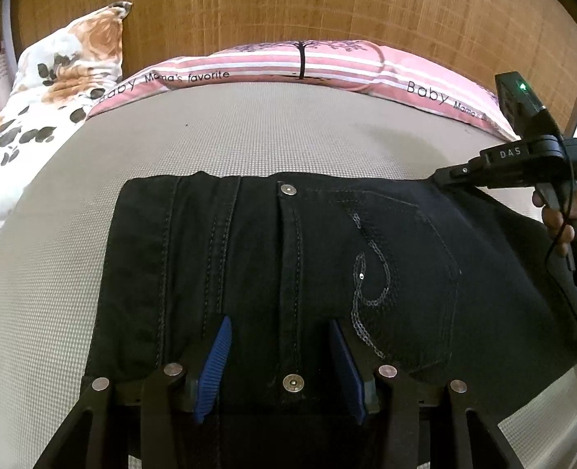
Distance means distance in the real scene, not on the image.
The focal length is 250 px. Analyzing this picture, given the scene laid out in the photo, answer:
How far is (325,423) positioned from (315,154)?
22.9cm

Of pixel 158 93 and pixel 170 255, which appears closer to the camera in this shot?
pixel 170 255

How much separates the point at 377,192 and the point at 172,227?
14.2 cm

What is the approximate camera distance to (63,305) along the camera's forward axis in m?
0.122

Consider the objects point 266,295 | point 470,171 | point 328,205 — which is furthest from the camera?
point 470,171

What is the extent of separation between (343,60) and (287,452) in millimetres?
487

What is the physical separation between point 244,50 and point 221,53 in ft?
0.132

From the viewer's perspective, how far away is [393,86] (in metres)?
0.369

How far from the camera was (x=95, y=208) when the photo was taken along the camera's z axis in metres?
0.185

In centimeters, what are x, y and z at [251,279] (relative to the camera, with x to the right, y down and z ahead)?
(-1.9, 2.3, 12.6)

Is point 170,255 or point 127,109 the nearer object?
point 170,255

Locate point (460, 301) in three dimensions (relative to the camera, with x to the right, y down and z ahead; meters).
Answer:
(0.116, 0.042, 0.136)

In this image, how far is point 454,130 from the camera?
372 mm

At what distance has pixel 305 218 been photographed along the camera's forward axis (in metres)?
0.150

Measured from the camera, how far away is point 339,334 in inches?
3.88

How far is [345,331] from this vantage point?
0.325ft

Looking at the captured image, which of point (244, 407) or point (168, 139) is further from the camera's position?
point (168, 139)

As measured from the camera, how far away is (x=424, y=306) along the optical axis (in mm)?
132

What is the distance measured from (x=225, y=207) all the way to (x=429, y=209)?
0.155 m

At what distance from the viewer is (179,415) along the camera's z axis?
55 millimetres

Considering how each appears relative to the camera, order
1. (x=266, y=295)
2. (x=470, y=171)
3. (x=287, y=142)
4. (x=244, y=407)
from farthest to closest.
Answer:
(x=287, y=142) > (x=470, y=171) > (x=266, y=295) > (x=244, y=407)

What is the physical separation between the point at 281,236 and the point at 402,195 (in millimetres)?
106

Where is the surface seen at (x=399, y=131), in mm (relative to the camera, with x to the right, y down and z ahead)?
(158, -149, 315)
